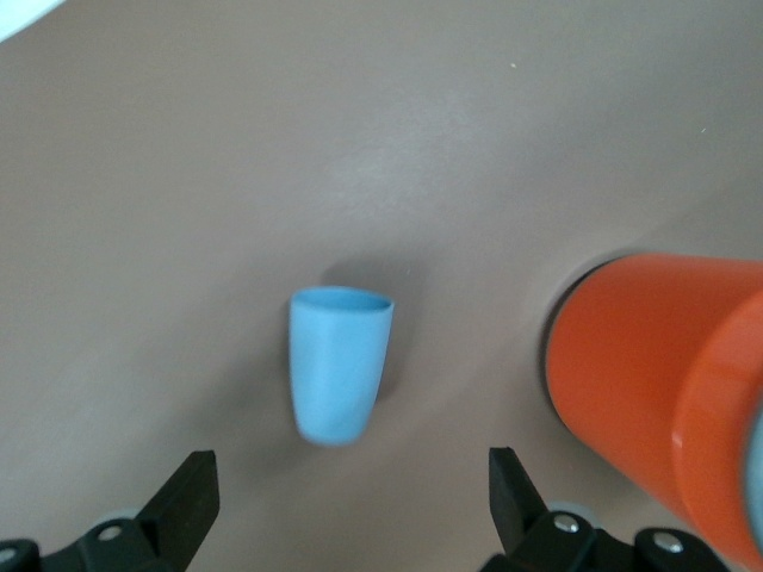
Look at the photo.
Camera frame vertical offset sign from the tool axis for the light-blue cup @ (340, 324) = up
the orange can range from camera (centimeters) = 27.8
the orange can left-right relation to gripper = right
the light-blue cup L/R of the gripper = left
gripper line to the orange can, vertical (wrist cam) (centimeters; positive means down) = -1.1
